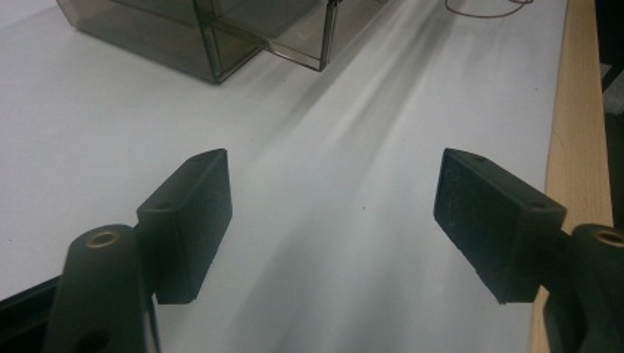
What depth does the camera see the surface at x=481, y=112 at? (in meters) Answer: 0.178 metres
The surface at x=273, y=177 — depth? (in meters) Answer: 0.147 metres
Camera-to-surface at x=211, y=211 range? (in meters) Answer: 0.089 metres
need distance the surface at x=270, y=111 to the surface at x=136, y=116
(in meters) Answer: 0.072 metres
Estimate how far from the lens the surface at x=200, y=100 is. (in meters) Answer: 0.181 metres
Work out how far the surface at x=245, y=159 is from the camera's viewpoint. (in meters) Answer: 0.154 metres
